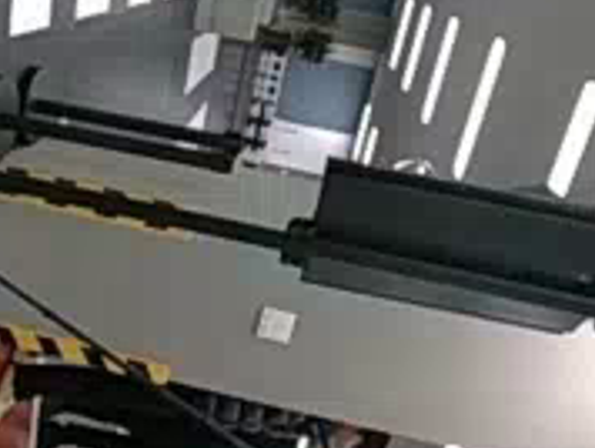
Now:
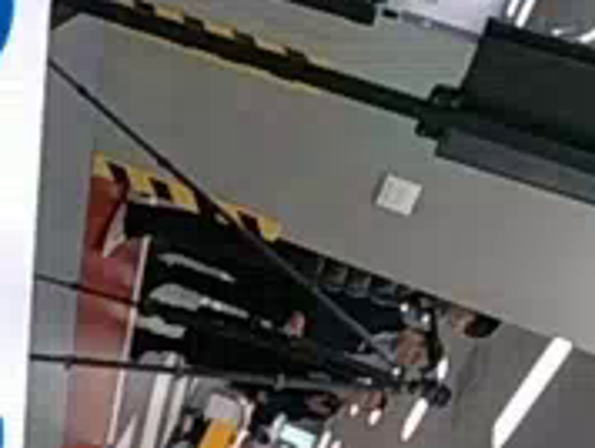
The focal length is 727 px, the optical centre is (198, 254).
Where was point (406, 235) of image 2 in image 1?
[287, 362]
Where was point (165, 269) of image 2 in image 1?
[59, 429]
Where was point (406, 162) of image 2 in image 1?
[277, 292]
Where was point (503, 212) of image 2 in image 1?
[371, 329]
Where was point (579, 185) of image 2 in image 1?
[428, 294]
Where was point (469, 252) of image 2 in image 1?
[348, 371]
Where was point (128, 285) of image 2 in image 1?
out of view
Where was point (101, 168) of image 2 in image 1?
out of view
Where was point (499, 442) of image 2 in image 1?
out of view
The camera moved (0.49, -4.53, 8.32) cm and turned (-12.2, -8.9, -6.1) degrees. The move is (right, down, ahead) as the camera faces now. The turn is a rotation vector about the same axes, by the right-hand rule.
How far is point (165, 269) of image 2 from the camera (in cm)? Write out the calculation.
In image 1: (59, 429)
Lens distortion: small
With the camera's turn undone = (59, 429) rotated by (12.2, 8.9, 6.1) degrees = (167, 260)
Disparity in y = 260 - 269 = -9 px, too small to triangulate
Estimated depth: about 397.6 cm
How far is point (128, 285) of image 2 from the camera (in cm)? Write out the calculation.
In image 1: out of view, so can't triangulate
Estimated depth: about 400.8 cm
